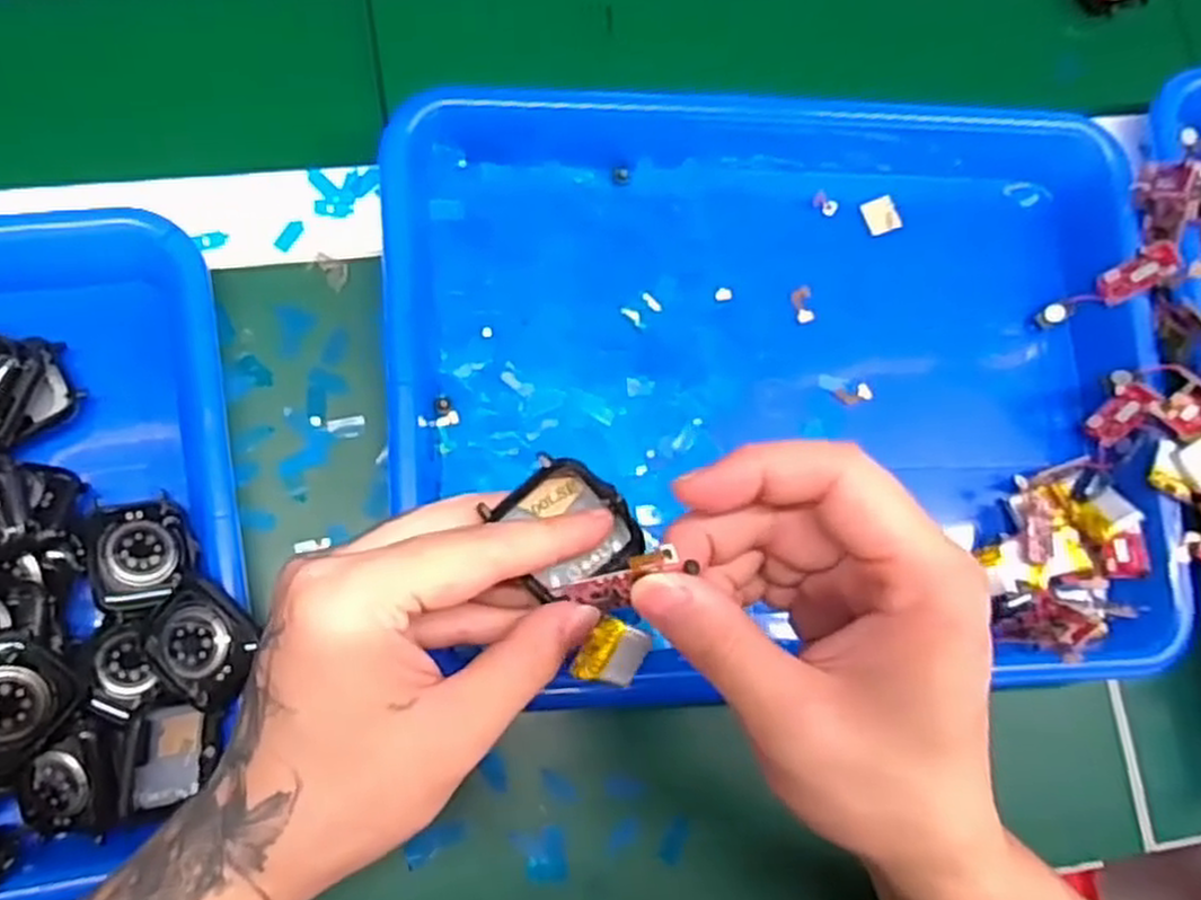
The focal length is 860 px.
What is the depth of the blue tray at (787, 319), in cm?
36.3
